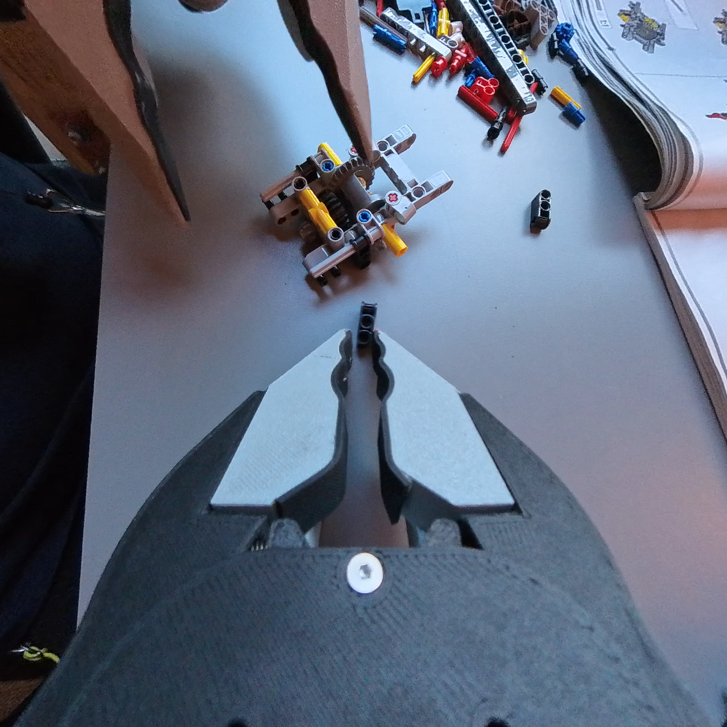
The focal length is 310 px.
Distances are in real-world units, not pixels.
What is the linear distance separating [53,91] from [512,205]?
1.061 m

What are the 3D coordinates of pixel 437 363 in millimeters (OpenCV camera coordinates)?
(38, 0, 156)

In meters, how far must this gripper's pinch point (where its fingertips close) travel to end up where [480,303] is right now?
0.069

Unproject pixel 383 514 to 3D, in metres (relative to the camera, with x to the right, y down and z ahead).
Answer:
(0.009, 0.067, 0.136)

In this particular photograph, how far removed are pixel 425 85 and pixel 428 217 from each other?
101 mm

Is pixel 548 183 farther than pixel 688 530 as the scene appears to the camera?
Yes

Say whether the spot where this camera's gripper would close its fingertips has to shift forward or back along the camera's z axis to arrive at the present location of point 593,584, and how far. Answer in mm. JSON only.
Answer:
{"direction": "back", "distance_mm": 101}

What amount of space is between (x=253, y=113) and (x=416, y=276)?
13.9cm

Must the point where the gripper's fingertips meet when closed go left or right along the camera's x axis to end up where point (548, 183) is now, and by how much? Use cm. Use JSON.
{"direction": "right", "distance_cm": 11.7}

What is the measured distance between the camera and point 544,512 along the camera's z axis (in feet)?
0.207

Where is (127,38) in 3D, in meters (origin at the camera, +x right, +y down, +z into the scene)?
(-0.081, -0.112, 0.105)

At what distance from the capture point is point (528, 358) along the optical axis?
162 mm

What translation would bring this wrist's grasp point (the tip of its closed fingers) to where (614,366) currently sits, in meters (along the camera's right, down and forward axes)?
(0.137, 0.016, 0.013)

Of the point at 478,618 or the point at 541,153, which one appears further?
the point at 541,153

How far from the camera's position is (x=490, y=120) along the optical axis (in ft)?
0.649

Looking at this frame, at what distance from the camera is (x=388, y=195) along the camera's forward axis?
0.477ft

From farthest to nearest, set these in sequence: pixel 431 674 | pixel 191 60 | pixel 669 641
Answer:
pixel 191 60
pixel 669 641
pixel 431 674

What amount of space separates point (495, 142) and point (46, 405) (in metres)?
0.309

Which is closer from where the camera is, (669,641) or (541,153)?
(669,641)

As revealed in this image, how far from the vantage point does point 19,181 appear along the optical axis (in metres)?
0.187

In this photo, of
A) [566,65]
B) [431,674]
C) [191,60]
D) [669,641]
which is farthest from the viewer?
[566,65]

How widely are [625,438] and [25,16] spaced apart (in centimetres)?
28.0

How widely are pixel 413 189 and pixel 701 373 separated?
0.615ft

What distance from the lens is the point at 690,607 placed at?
0.459 feet

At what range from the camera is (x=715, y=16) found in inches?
9.61

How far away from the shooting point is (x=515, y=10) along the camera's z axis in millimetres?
214

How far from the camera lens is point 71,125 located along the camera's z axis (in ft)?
2.464
